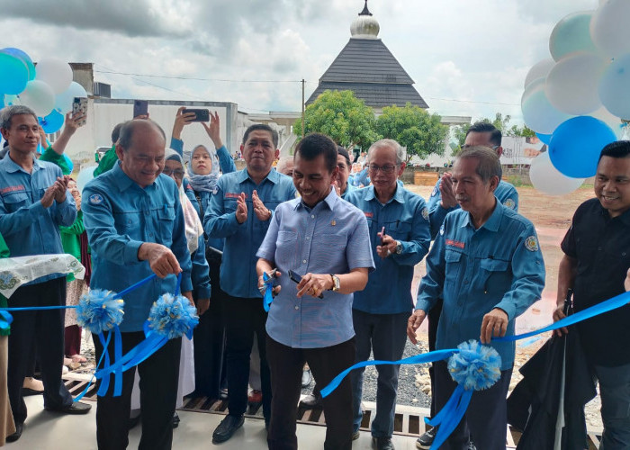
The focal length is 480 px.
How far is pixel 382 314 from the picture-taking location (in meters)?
2.79

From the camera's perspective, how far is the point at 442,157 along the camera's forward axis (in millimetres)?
32812

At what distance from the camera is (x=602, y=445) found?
7.77ft

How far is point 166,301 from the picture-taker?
2.25m

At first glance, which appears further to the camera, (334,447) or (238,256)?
(238,256)

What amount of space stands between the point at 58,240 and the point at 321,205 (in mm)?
1944

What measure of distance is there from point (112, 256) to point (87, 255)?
196 cm

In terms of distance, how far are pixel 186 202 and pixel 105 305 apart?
111cm

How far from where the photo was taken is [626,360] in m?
2.21

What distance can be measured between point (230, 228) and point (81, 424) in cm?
160

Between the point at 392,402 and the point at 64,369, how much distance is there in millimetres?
2640

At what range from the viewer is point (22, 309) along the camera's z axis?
2.54 metres

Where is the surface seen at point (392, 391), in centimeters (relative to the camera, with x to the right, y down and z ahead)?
(46, 98, 280)

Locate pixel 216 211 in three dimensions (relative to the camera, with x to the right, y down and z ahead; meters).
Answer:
(-0.63, -0.08, 3.06)

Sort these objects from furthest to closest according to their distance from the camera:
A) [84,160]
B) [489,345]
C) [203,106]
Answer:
[84,160], [203,106], [489,345]

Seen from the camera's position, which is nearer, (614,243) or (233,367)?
(614,243)

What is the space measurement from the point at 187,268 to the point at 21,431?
155 cm

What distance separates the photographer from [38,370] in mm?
3734

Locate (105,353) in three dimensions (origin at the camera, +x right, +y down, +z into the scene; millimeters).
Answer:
(-1000, 613, 2277)

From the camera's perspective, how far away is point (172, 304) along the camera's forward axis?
2.23 m

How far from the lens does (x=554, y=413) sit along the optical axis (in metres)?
2.32

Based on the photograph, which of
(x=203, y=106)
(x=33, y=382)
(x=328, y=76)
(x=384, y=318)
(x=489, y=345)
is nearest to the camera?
(x=489, y=345)

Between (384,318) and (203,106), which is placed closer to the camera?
(384,318)
